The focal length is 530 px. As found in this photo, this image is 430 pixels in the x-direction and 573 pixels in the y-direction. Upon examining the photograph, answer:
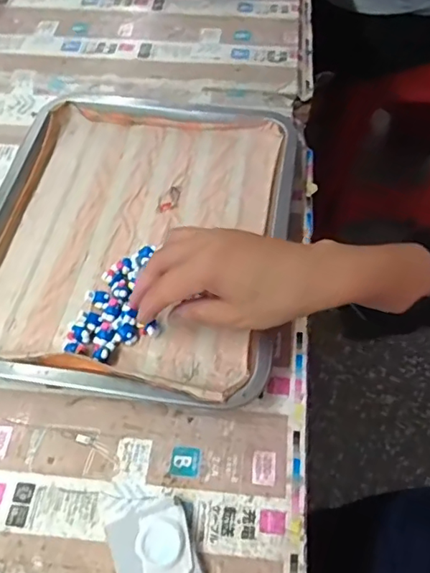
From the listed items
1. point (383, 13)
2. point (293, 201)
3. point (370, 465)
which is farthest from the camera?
point (370, 465)

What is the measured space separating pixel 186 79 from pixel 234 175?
0.423 feet

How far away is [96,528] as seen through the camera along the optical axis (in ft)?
1.133

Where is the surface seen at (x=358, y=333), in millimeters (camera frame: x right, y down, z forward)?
(119, 39, 432)

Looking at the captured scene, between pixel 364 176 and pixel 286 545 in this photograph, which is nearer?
pixel 286 545

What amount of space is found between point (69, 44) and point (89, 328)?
1.151 ft

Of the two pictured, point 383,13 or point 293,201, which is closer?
point 293,201

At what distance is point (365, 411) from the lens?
3.545 ft

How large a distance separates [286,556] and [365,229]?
104.1 centimetres

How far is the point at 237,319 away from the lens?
1.183ft

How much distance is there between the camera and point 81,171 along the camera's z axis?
519mm

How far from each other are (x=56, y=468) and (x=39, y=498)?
21mm

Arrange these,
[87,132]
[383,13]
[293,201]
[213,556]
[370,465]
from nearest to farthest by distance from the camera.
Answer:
[213,556], [293,201], [87,132], [383,13], [370,465]

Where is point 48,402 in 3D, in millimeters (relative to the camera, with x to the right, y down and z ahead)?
(-123, 86, 392)

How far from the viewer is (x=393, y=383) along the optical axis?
1108mm

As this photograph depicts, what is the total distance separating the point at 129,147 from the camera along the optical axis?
53.0 cm

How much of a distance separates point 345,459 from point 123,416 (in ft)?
2.471

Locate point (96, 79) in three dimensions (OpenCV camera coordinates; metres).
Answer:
(-0.123, -0.216, 0.550)

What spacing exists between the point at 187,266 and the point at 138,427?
0.403 feet

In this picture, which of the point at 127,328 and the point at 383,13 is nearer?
the point at 127,328

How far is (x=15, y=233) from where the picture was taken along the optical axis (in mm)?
469

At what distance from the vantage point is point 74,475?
0.363 metres

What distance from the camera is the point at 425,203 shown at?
1.304 metres
